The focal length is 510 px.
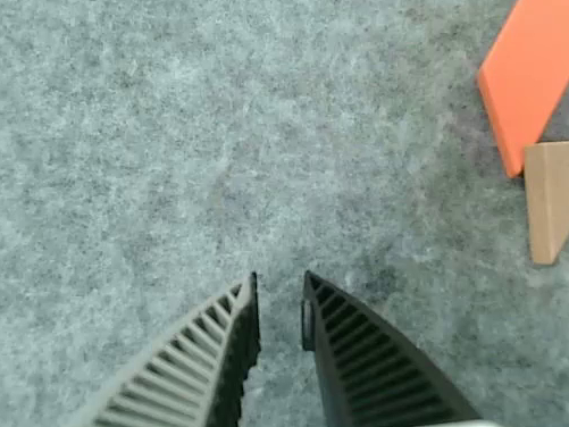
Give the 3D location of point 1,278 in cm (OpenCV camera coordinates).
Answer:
(-9.1, 2.1, 17.2)

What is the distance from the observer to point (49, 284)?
0.560 feet

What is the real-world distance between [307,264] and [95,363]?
0.242 feet

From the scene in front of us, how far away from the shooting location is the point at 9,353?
0.550ft

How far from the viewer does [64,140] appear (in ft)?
0.59

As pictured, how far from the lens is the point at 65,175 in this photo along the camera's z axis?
0.18 metres

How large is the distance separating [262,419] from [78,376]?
0.195 feet

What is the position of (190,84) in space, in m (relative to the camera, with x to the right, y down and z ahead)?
(-0.032, -0.044, 0.180)

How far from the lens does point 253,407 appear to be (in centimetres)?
16.4

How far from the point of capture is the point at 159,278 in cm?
16.9

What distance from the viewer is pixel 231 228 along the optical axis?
0.17 metres

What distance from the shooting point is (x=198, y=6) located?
184 mm

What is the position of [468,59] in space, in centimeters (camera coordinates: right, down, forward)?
(6.5, -5.4, 17.9)

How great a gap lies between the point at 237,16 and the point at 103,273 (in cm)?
9.9

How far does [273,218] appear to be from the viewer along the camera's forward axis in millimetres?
173

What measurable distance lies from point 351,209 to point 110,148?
0.275ft

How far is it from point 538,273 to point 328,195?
0.07 m

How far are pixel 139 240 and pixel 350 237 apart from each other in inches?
2.75
